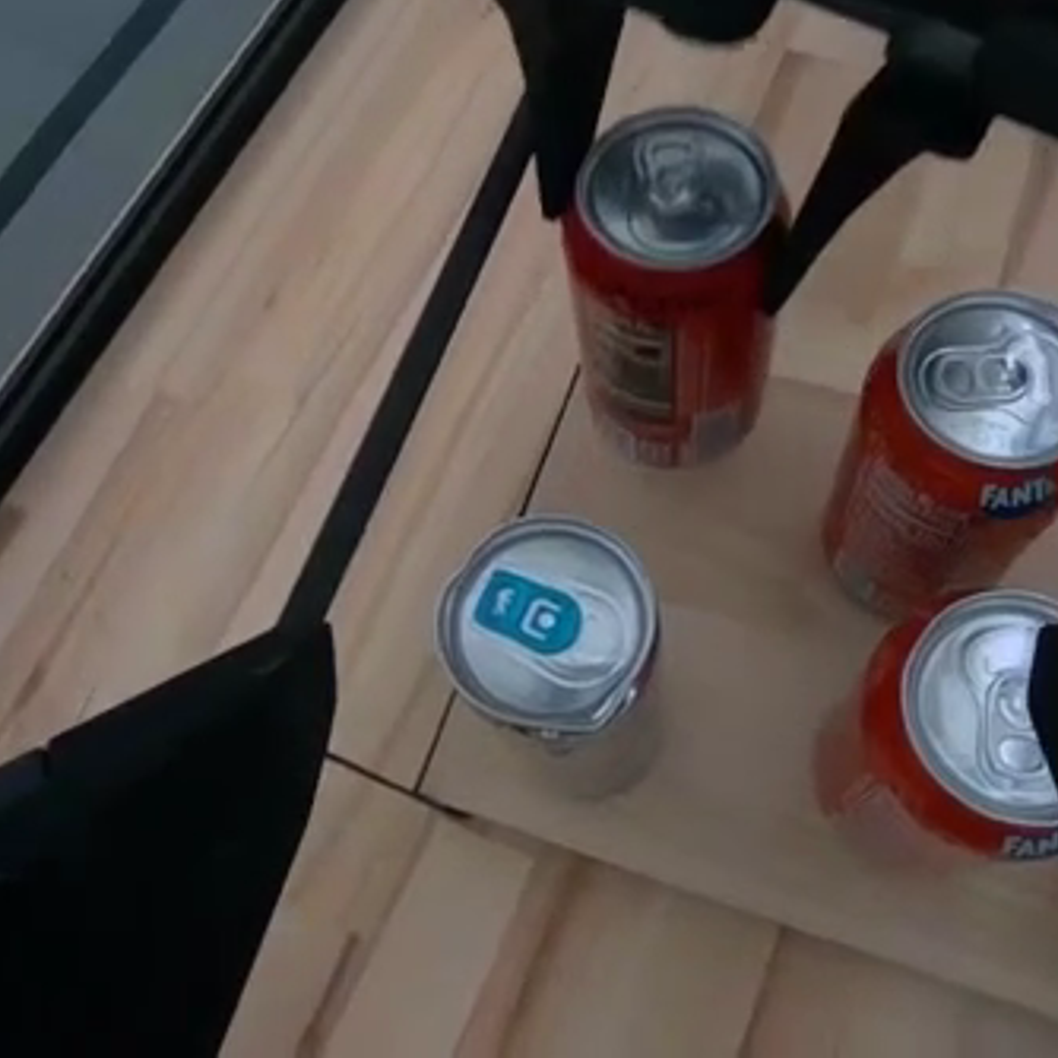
1. For the log: distance between the orange can at (926, 758) and the red can at (673, 220)?
5.9 inches
2. I'd like to know the width of the red can at (673, 220).
2.0 inches
3. How much length does the red can at (673, 220) have?
4.5 inches
4. Could you estimate how far the red can at (673, 220) is from the camera?
10.7 inches
5. The orange can at (926, 758) — depth?
9.2 inches
